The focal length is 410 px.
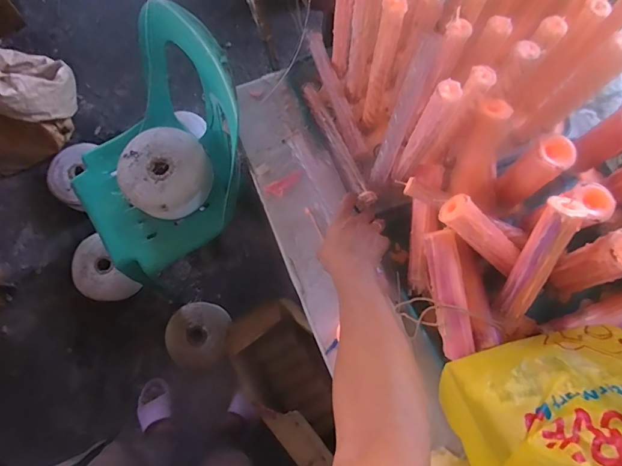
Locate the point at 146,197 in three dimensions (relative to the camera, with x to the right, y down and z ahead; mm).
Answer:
(-397, -87, 990)

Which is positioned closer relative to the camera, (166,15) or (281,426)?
(166,15)

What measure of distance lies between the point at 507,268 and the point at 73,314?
1.351m

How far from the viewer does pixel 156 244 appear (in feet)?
3.405

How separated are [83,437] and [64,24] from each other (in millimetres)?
1503

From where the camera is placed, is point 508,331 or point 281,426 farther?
point 281,426

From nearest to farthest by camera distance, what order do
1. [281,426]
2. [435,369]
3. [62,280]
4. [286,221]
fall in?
[435,369]
[286,221]
[281,426]
[62,280]

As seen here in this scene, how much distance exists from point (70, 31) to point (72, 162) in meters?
0.577

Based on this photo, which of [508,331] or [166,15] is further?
[166,15]

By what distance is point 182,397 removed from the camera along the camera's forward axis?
1280 millimetres

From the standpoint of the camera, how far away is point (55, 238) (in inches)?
56.56

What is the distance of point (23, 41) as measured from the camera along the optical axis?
1554 mm

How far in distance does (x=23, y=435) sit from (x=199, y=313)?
27.48 inches

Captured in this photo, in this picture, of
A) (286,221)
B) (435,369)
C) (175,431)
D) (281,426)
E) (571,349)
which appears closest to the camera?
(571,349)

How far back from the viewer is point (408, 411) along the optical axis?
371 millimetres

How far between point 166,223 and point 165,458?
73.3cm

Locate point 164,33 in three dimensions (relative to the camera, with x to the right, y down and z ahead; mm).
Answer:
(-292, -399, 815)

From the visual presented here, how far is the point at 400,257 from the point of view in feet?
2.306

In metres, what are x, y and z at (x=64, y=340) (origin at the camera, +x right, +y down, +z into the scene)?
(-0.825, 0.359, 1.368)

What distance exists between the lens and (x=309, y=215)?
0.725 m

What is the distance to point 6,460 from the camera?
4.235 feet

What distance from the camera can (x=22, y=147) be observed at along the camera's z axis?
1471 millimetres

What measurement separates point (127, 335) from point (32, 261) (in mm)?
427
